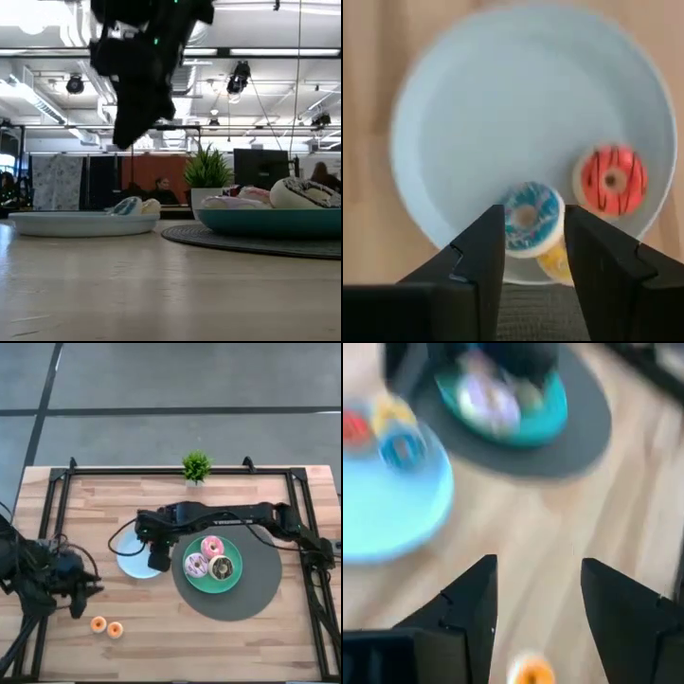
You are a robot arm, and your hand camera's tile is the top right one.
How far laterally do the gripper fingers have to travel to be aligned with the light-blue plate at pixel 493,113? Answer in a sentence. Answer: The horizontal offset in the image from the tool tip to the light-blue plate at pixel 493,113 is 0.024 meters left.
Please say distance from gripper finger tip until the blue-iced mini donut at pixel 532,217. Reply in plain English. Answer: Distance from the fingertips to the blue-iced mini donut at pixel 532,217: 0.079 meters.
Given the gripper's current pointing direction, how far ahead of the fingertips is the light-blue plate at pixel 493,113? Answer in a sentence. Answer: The along-axis distance from the fingertips to the light-blue plate at pixel 493,113 works out to 0.125 meters.
